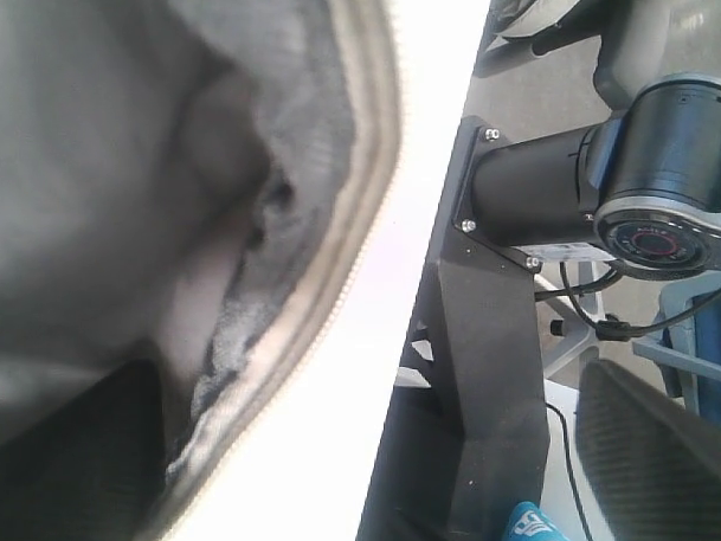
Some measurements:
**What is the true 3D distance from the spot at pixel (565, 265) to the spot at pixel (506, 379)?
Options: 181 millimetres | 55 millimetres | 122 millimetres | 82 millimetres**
122 millimetres

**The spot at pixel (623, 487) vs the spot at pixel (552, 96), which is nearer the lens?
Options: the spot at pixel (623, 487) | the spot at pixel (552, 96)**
the spot at pixel (623, 487)

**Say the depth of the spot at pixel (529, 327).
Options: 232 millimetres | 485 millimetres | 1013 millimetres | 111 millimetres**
485 millimetres

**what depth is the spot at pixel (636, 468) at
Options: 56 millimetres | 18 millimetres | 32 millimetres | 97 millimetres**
97 millimetres

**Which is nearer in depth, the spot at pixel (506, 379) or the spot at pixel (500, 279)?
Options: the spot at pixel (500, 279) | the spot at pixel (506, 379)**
the spot at pixel (500, 279)

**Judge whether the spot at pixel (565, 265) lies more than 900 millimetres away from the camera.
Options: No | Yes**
No

